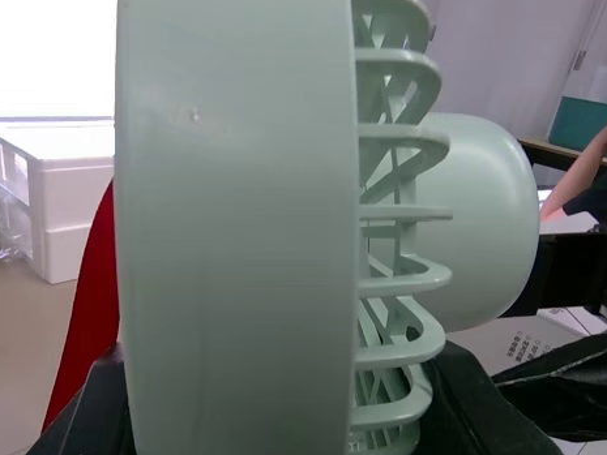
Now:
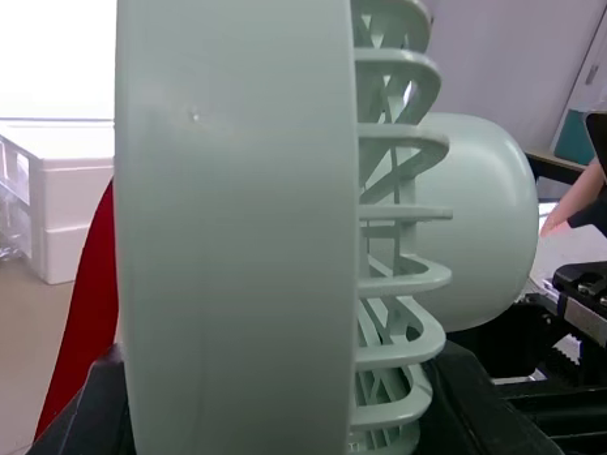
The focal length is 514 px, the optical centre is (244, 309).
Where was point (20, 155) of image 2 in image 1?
[18, 156]
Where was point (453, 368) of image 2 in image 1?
on the gripper
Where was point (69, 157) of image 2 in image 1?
[68, 157]
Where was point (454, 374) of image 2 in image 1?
on the gripper
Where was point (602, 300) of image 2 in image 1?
moved
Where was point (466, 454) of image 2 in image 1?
on the gripper
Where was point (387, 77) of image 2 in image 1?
on the gripper
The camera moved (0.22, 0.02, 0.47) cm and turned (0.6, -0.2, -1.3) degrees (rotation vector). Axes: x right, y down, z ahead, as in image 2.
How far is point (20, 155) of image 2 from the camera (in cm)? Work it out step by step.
Same point in image 1: (18, 156)
Lens distortion: small
With the camera's turn undone = (18, 156) rotated by (-0.6, 0.2, 1.3) degrees = (24, 157)
Parallax in x = 24 − 20 = 4 px, too small to triangulate
Depth by eye ≈ 40.6 cm
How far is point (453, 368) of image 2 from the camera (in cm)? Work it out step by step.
Same point in image 1: it moves with the camera, so can't triangulate
Depth by eye ≈ 7.2 cm
